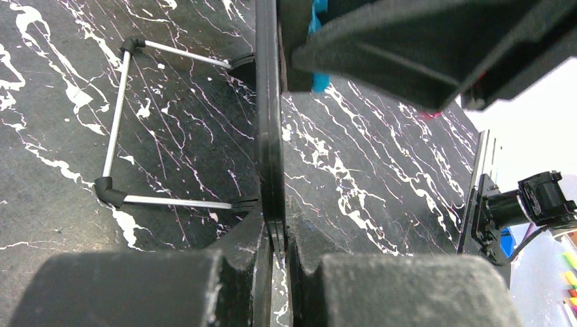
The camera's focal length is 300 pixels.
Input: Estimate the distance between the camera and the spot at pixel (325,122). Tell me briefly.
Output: Close to 39.1 cm.
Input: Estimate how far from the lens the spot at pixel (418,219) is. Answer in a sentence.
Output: Its depth is about 43.1 cm.
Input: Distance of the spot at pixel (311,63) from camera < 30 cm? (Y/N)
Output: Y
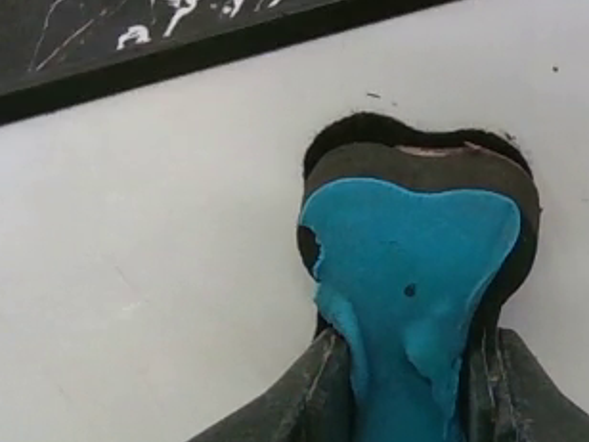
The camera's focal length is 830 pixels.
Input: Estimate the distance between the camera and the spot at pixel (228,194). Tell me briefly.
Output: Close to 14.3 cm.
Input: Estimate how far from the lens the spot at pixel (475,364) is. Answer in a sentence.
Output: Its depth is about 12.1 cm.
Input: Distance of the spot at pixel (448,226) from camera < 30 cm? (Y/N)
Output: Y
